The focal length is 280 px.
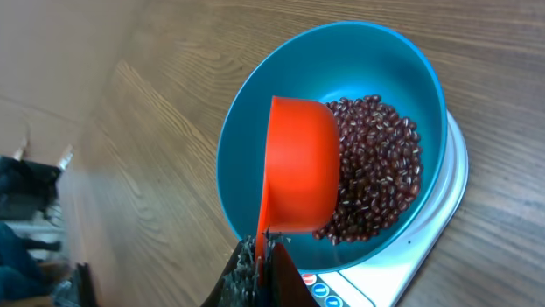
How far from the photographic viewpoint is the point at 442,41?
0.252 m

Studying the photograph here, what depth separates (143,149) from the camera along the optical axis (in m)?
0.545

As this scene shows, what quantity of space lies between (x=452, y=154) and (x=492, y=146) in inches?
1.72

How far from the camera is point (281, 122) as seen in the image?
4.43 inches

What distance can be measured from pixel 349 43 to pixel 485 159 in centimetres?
13.1

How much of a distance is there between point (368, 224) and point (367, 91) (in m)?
0.105

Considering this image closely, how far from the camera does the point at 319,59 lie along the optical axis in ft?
0.743

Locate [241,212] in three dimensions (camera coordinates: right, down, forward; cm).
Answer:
(-2.4, 4.6, 21.8)

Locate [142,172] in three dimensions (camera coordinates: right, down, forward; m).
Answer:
(-0.243, 0.036, 0.525)

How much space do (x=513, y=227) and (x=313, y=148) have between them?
6.80 inches

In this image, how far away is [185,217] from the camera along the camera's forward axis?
40.8 cm

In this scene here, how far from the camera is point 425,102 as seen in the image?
17.7 centimetres

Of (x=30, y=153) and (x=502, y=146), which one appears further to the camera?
(x=30, y=153)

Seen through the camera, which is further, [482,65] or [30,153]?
[30,153]

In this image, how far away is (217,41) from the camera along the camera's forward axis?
19.20 inches

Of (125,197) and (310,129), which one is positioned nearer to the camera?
(310,129)

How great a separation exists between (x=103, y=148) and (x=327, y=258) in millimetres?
670

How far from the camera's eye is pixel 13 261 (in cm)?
163.4

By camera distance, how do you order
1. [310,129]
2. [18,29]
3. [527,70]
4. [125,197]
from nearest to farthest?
[310,129], [527,70], [125,197], [18,29]

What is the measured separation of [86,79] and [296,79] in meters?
0.779

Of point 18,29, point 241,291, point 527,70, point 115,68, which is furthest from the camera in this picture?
point 115,68

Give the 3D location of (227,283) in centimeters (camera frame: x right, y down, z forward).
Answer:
(-1.0, 2.9, 6.4)

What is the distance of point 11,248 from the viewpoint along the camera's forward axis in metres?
1.674
